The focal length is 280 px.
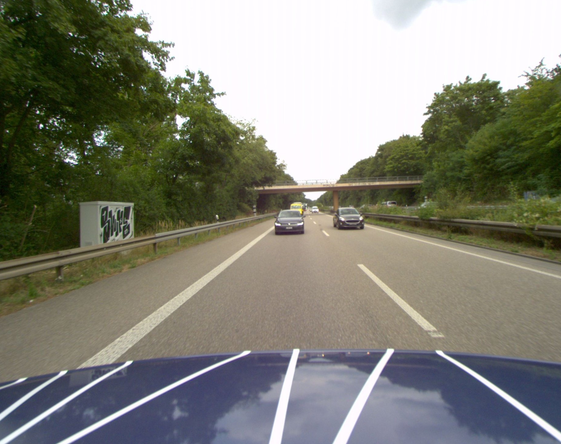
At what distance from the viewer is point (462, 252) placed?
888 cm

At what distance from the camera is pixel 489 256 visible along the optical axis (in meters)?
8.16

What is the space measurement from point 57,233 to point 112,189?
317 centimetres

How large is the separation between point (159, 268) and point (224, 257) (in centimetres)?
220

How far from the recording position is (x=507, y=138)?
3122cm

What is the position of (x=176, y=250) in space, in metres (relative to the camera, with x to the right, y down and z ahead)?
(-4.26, 1.17, 11.88)

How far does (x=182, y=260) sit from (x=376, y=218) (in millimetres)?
20118

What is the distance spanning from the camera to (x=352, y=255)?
910 centimetres

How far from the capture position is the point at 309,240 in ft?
44.6

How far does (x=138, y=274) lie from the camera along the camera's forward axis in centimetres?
782

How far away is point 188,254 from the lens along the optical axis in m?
11.0

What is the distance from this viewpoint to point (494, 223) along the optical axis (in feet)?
32.5

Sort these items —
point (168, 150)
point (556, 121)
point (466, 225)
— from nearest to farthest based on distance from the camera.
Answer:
point (466, 225)
point (168, 150)
point (556, 121)

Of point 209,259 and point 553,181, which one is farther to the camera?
point 553,181

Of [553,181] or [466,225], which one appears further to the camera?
[553,181]

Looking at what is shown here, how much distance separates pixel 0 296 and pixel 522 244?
45.6ft

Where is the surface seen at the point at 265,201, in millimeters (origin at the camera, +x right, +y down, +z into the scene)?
(-3300, -4777, 64504)

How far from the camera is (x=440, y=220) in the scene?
12.6 m

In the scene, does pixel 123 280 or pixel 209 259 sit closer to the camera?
pixel 123 280

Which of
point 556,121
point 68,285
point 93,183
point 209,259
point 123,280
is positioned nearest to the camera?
point 68,285

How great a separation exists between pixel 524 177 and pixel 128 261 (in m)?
37.5

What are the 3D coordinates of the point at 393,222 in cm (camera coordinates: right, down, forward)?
(847, 1, 2029)

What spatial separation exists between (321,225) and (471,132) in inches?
1517
